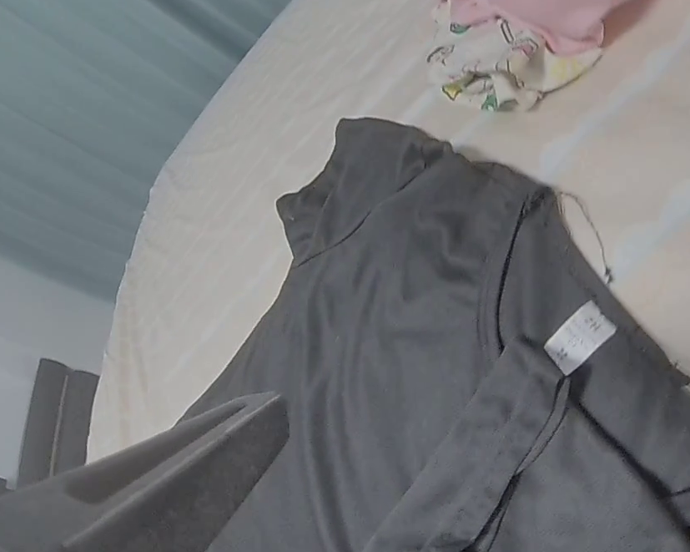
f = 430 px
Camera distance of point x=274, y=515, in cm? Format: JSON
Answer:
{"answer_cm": 33.3}
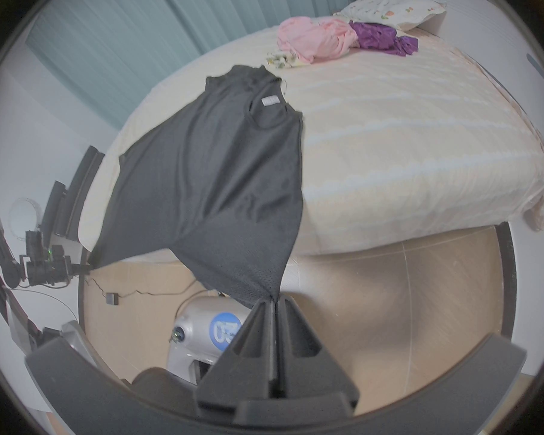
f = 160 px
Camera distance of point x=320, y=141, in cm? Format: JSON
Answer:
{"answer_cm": 19.7}
